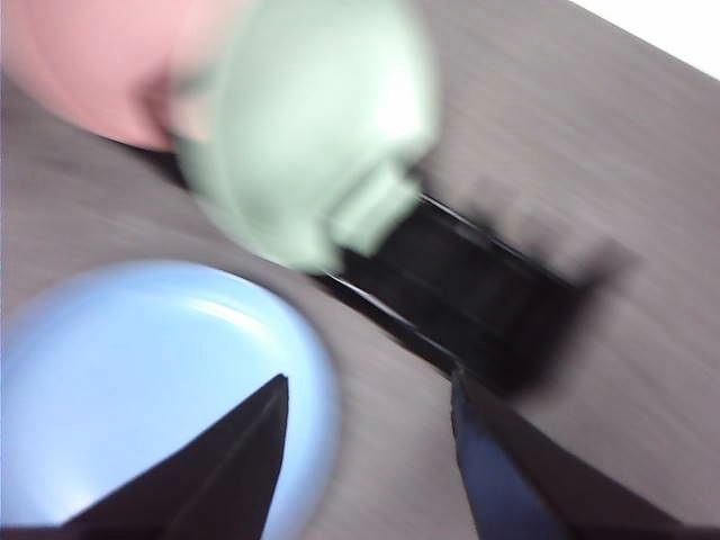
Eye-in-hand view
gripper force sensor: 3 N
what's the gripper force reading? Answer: 3 N
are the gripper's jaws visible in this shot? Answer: Yes, both are.
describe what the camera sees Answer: A blurry view of a black rack holding pink and pale green dishware, with a light blue plate beside it on a grey-brown surface and dark gripper jaws at the bottom.
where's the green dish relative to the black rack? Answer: The green dish is in the black rack.
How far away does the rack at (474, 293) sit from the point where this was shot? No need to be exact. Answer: I'd estimate 36 cm.
